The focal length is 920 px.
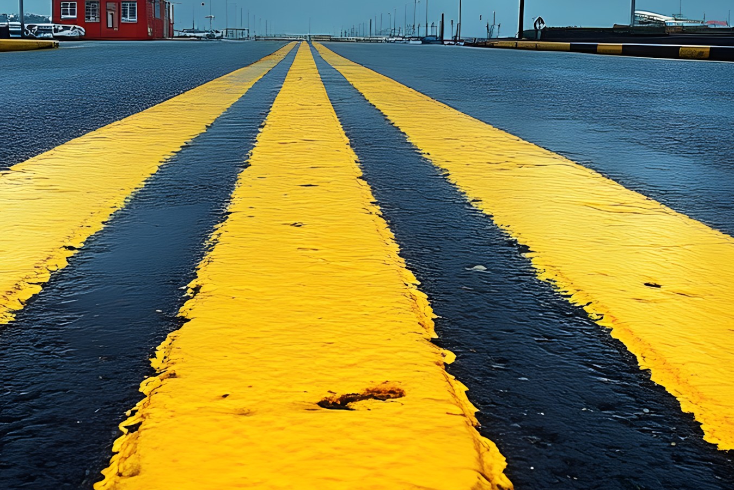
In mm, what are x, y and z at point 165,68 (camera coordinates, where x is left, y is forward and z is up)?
(3145, 14436, 2727)

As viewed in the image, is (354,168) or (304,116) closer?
(354,168)

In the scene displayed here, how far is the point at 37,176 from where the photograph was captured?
11.8 ft

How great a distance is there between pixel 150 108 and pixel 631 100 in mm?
4257

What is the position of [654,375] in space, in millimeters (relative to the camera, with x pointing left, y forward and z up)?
(-460, 1508, -212)

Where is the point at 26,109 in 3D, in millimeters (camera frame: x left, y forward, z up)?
(2545, 6839, 1007)

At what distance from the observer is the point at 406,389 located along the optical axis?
135 centimetres

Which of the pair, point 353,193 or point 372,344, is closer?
point 372,344

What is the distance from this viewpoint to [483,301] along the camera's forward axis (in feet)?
6.44

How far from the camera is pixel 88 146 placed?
456 cm

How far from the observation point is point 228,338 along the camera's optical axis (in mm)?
1576

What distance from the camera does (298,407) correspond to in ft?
4.19

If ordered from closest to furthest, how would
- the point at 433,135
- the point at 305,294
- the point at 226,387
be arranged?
the point at 226,387, the point at 305,294, the point at 433,135

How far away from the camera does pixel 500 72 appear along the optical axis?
47.3 feet

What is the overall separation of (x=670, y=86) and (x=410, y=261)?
928 cm

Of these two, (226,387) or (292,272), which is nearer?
(226,387)

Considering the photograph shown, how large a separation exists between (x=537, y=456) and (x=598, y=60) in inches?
776

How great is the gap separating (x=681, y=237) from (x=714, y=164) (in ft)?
6.27

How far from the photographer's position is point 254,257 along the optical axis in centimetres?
219

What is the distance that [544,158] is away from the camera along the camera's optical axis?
4399 millimetres

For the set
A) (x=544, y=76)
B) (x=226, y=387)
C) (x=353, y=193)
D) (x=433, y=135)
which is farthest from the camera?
(x=544, y=76)

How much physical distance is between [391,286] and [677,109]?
624 cm

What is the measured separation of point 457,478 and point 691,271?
1.33 metres
